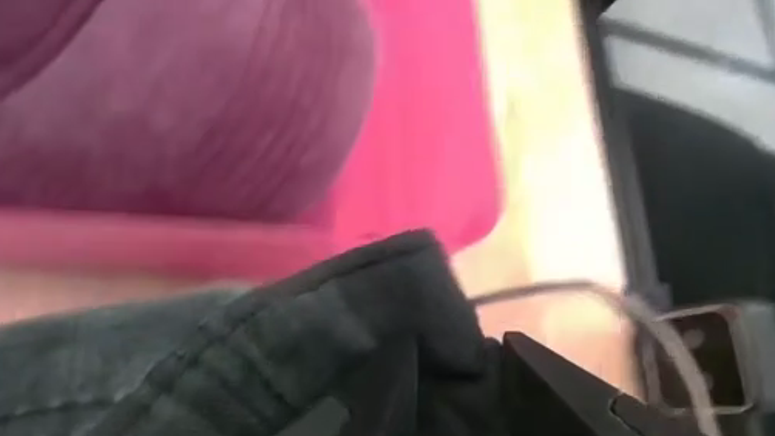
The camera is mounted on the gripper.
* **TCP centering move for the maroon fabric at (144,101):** left by 7.3 centimetres, up by 5.3 centimetres
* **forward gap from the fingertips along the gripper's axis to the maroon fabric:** 2.5 centimetres
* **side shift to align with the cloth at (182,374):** left by 5.2 centimetres
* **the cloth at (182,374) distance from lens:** 9.0 centimetres
